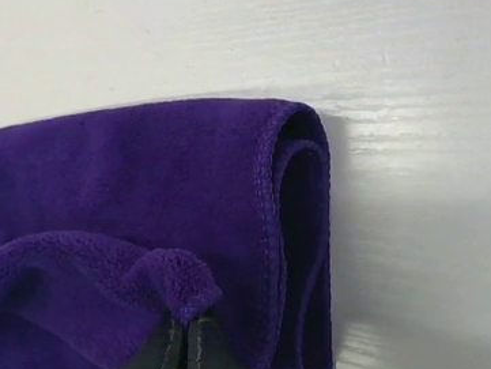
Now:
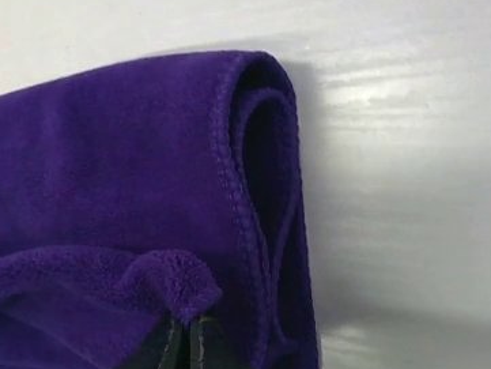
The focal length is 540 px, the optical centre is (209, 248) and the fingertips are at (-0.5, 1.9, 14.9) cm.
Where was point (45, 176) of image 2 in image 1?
[81, 187]
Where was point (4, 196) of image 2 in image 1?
[43, 206]
